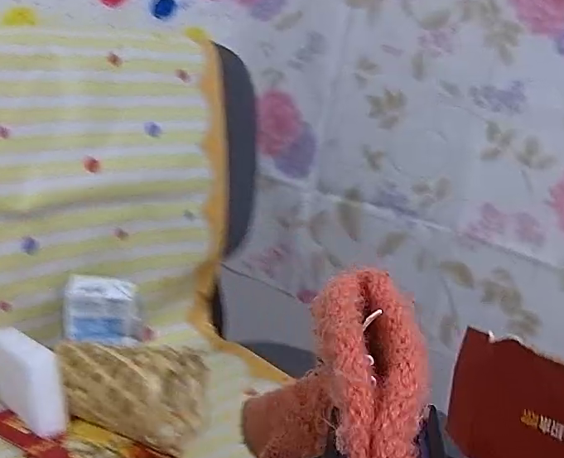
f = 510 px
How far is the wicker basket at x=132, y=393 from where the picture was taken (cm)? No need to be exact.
36 centimetres.

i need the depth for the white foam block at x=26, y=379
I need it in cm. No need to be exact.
36 centimetres.

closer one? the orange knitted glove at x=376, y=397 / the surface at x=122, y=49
The orange knitted glove at x=376, y=397.

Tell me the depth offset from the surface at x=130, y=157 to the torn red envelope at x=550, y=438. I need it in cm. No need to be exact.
-30 centimetres.

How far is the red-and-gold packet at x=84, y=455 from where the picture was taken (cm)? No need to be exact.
36 centimetres.

